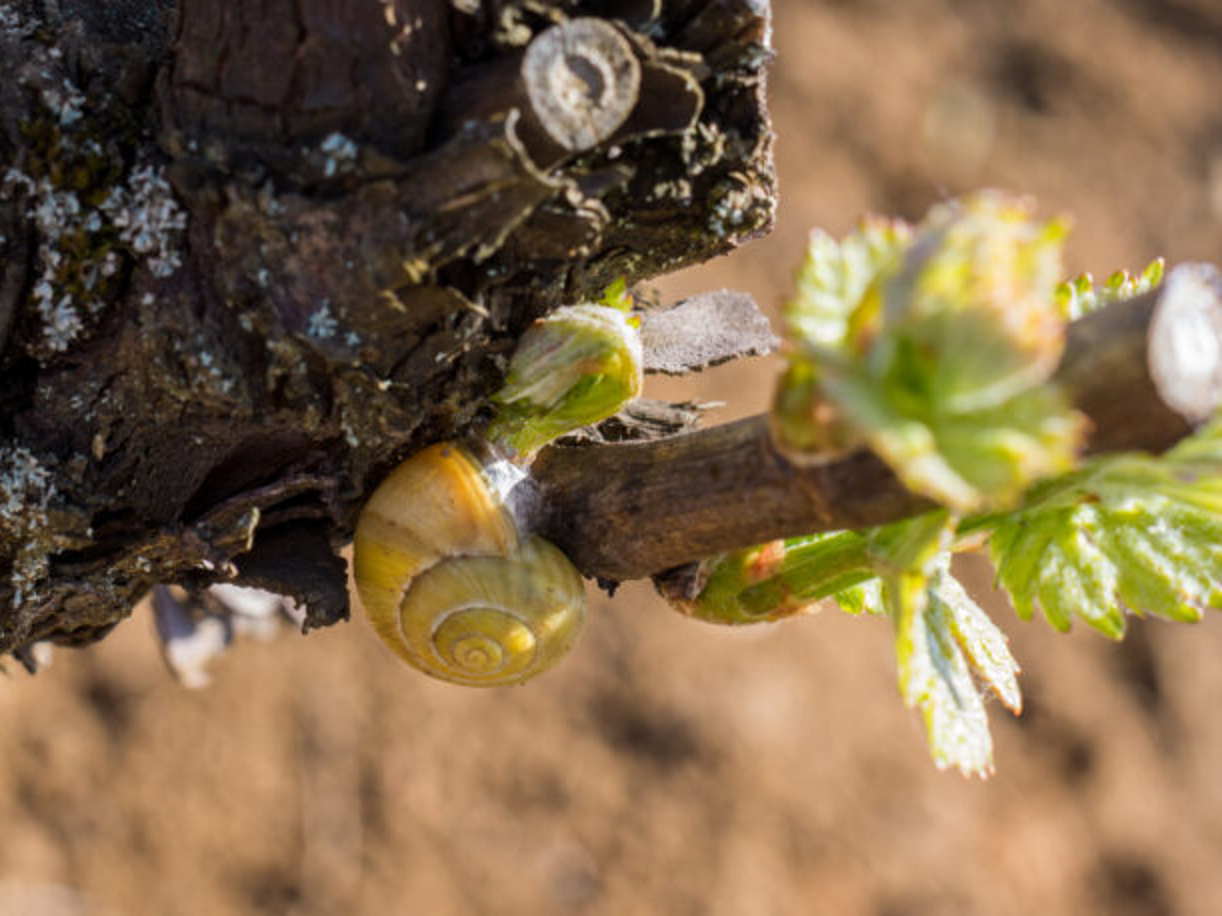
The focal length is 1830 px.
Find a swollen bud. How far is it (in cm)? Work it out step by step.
Pixel: (567, 377)
Endpoints: (493, 443), (633, 317)
Apparent span = sqrt((633 - 493)**2 + (443 - 317)**2) = 188 px
Actual span ~ 1.7 cm
Depth = focal length * actual span / apparent span = 1830 * 1.7 / 188 = 16.5 cm
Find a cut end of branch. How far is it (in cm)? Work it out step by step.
Pixel: (581, 83)
Endpoints: (577, 151), (585, 19)
Apparent span = sqrt((585 - 577)**2 + (151 - 19)**2) = 132 px
Actual span ~ 1.0 cm
Depth = focal length * actual span / apparent span = 1830 * 1.0 / 132 = 13.9 cm
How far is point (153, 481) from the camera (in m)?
0.166
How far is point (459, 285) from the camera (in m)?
0.155
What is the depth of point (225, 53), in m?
0.149
